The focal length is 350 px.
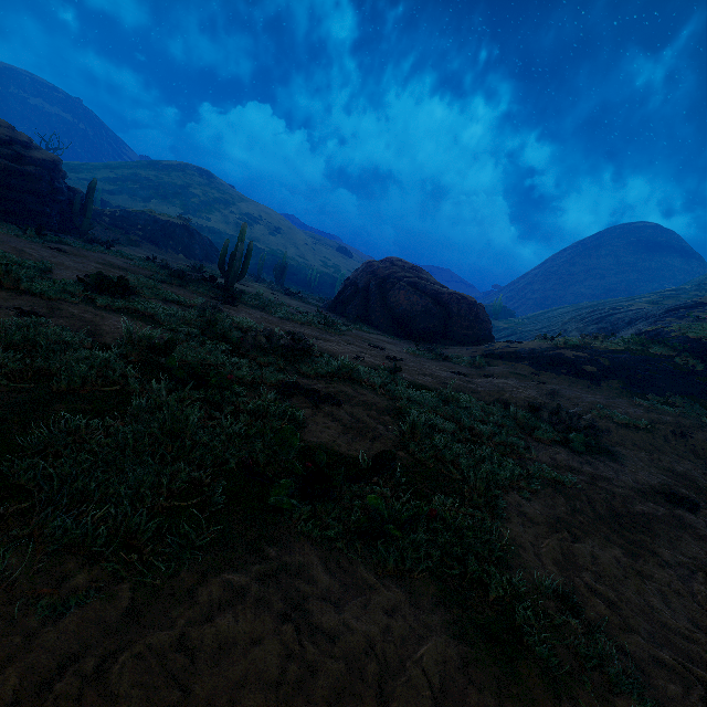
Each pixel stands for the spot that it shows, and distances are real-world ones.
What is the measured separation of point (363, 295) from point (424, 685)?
21.1m

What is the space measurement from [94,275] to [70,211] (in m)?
19.8

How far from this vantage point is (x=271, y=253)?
61.4m

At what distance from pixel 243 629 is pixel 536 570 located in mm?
2239

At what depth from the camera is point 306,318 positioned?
13.4 meters

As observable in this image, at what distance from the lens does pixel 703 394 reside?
12273 millimetres

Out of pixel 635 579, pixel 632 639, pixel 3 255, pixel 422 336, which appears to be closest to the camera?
pixel 632 639

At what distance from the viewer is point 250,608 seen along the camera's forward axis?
5.61 ft

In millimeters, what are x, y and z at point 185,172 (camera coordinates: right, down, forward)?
(-36606, -39246, 76812)

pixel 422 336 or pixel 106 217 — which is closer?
pixel 422 336

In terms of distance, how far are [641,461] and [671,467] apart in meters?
0.61

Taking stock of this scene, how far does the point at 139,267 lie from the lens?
569 inches

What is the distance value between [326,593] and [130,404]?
250 centimetres

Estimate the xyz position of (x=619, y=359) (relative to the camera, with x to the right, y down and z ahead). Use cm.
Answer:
(1056, 24, 1405)

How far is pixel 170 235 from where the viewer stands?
1247 inches

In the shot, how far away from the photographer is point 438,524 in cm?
270

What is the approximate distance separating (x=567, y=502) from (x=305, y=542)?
11.6 ft

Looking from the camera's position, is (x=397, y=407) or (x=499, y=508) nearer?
(x=499, y=508)

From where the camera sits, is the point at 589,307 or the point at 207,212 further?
the point at 207,212

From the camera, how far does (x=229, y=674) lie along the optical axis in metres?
1.42

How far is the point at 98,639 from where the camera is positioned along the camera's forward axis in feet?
4.65

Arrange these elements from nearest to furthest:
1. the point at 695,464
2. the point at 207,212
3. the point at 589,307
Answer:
the point at 695,464 → the point at 589,307 → the point at 207,212

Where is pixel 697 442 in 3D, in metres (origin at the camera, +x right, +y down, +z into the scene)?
(8.24, 2.13, 8.47)
